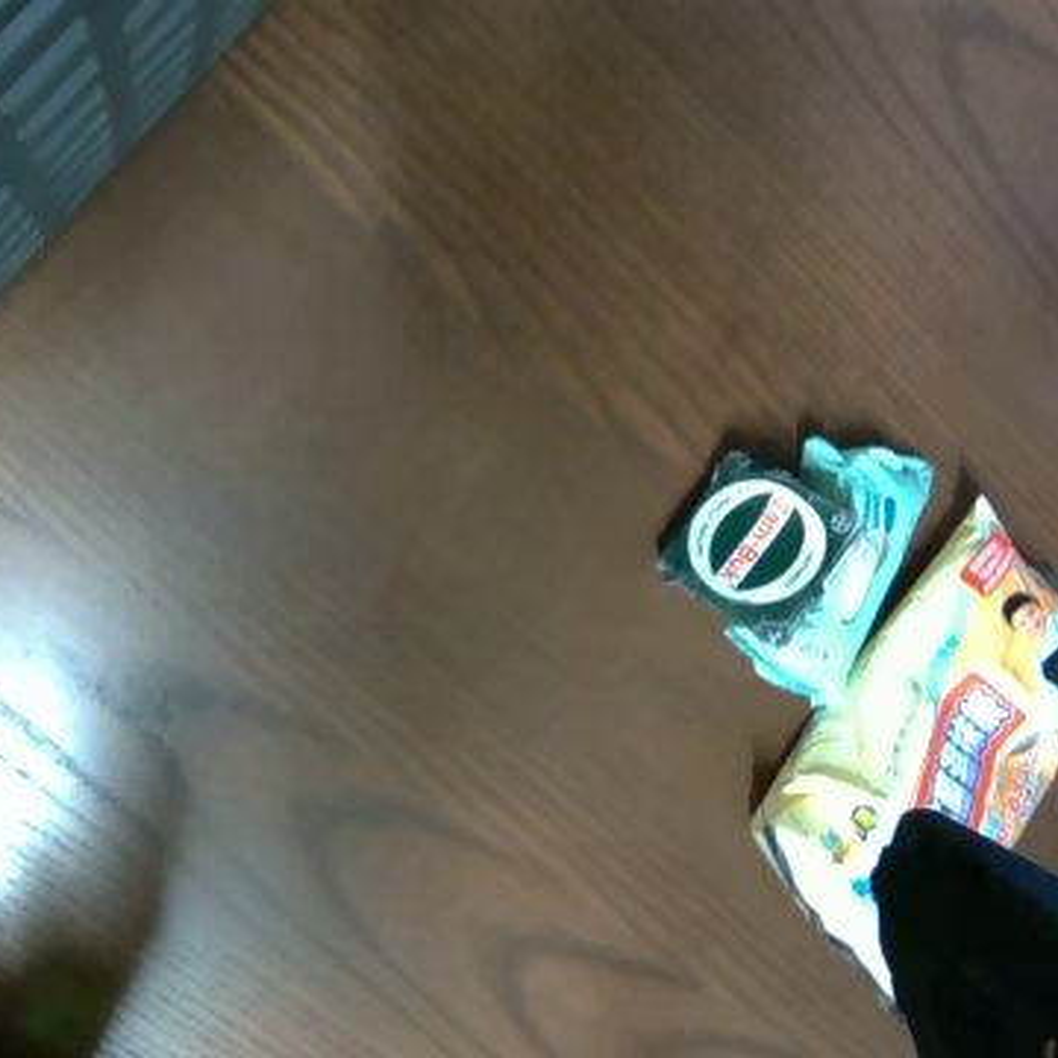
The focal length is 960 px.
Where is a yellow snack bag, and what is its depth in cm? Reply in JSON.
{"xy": [985, 665], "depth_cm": 43.5}
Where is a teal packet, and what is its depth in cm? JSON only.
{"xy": [868, 480], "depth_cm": 42.0}
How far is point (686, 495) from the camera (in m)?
0.44
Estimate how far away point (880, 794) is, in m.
0.42
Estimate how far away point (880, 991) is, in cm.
48.2
